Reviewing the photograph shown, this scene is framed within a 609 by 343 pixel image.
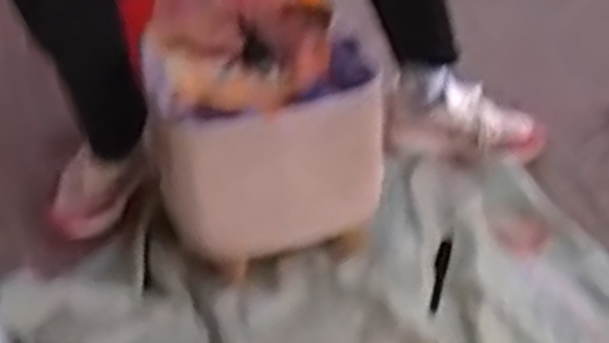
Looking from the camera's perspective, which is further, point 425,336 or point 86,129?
point 86,129

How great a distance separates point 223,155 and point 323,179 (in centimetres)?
11.7

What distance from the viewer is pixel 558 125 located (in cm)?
140.8

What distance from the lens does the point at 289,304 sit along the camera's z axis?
1.155 meters

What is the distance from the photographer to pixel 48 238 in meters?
1.263

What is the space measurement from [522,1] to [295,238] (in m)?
0.708

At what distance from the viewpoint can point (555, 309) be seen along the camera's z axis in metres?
1.107

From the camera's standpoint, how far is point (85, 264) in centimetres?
119.7

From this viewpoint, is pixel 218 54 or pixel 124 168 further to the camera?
pixel 124 168

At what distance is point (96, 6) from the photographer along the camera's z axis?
1.166m

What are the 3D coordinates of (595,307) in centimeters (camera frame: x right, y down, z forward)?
(33.3, 15.5, 110.9)

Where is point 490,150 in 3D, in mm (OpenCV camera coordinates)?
(249, -27, 1316)

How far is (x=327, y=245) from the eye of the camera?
3.993 feet

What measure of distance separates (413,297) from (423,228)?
0.369 feet

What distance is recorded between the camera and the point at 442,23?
1246mm

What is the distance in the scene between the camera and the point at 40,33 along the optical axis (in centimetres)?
114.8

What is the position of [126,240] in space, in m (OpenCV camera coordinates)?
(-0.215, 0.085, 1.209)

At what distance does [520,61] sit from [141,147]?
2.026 ft

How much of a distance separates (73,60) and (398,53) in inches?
16.15

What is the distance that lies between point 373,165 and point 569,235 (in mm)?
268
